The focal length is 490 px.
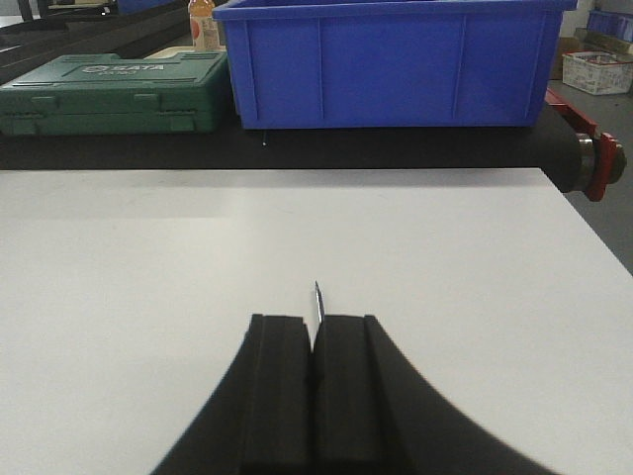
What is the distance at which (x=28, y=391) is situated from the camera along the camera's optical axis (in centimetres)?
36.5

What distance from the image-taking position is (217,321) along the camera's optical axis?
0.425 meters

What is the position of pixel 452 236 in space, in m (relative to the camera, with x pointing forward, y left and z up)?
(0.533, -0.147, -0.016)

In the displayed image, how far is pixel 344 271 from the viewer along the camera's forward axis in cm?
48.2

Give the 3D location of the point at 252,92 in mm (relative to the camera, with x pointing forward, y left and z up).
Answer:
(714, 94, 189)

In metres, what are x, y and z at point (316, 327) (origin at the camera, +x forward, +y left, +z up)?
(0.417, 0.000, -0.090)

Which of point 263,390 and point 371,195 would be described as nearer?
point 263,390

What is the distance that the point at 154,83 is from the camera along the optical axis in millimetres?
728

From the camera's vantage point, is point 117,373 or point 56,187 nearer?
point 117,373

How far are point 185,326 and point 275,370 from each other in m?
0.353

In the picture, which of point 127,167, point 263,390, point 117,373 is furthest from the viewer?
point 127,167

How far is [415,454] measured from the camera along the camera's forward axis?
0.217 ft

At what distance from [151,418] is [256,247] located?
0.221m

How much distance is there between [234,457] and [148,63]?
87.8cm

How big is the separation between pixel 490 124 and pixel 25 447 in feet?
2.131

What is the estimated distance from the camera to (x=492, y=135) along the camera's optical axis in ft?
2.321

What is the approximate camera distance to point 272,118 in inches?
28.74

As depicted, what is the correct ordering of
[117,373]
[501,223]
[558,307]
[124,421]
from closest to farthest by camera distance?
[124,421] → [117,373] → [558,307] → [501,223]

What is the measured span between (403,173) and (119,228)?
0.374m

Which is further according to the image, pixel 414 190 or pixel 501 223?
pixel 414 190

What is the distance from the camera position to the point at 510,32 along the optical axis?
63.9 cm

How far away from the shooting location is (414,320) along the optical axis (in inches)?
16.40

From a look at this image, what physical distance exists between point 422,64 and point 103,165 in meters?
0.487
